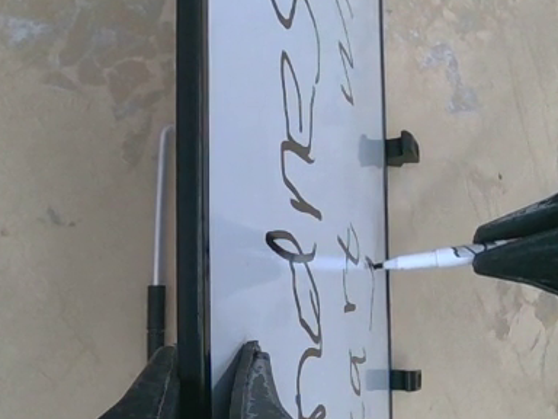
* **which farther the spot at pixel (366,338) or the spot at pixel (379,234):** the spot at pixel (379,234)
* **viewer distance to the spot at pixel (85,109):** 36.2 cm
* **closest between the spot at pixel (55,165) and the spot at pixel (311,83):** the spot at pixel (311,83)
